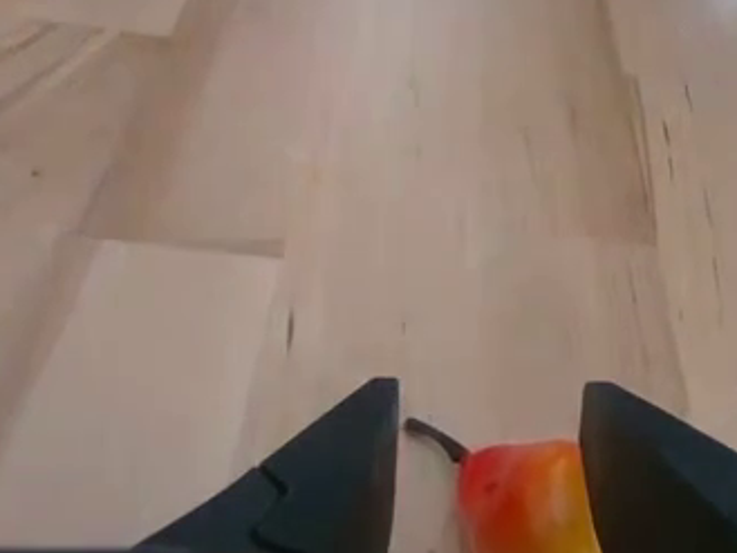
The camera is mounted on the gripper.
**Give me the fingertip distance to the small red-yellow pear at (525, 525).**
0.020 metres in a straight line.

